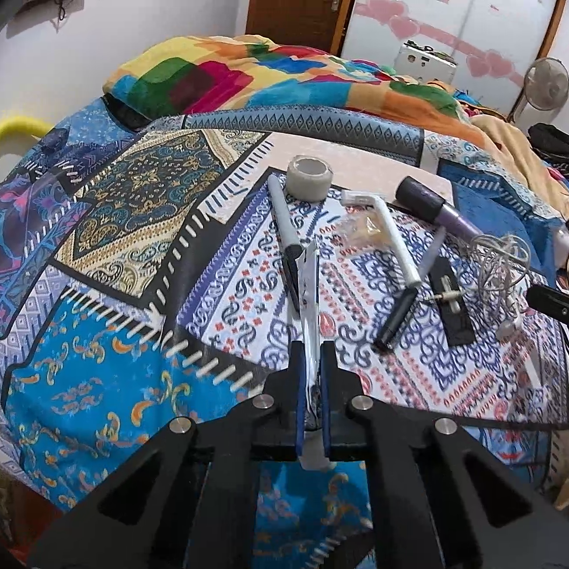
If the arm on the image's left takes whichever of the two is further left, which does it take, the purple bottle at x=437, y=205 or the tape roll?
the tape roll
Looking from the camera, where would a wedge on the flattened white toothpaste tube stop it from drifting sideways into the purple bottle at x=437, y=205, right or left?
right
